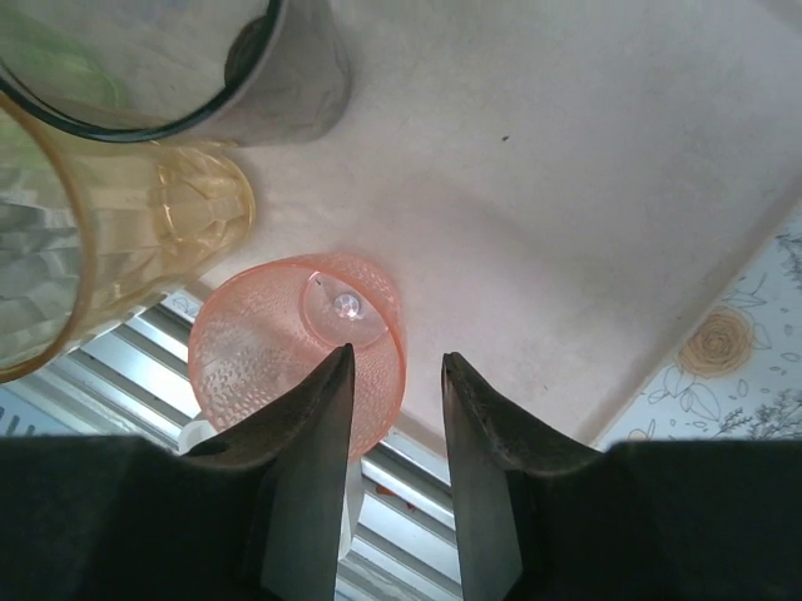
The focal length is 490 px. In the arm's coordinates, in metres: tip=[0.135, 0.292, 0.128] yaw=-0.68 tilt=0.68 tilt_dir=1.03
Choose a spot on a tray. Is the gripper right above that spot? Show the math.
Tray: pixel (564, 189)
Going straight down, the gripper lands at: (425, 294)
Error right in the picture ≈ 0.068 m
Error up in the picture ≈ 0.054 m
Picture right, in the arm's axes = (cos(yaw), sin(yaw)) = (cos(-0.68), sin(-0.68)) = (0.778, -0.629)
Picture up, in the arm's axes = (-sin(yaw), cos(yaw)) = (0.629, 0.778)
Move = error right · picture right + error up · picture up = 0.068 · (0.778, -0.629) + 0.054 · (0.629, 0.778) = (0.087, -0.001) m
New position = tip + move = (0.135, 0.292) + (0.087, -0.001) = (0.222, 0.291) m
Distance to move = √(0.087² + (-0.001)²) = 0.087 m
Lined up (within 0.02 m)? 0.087 ≥ 0.02, so no
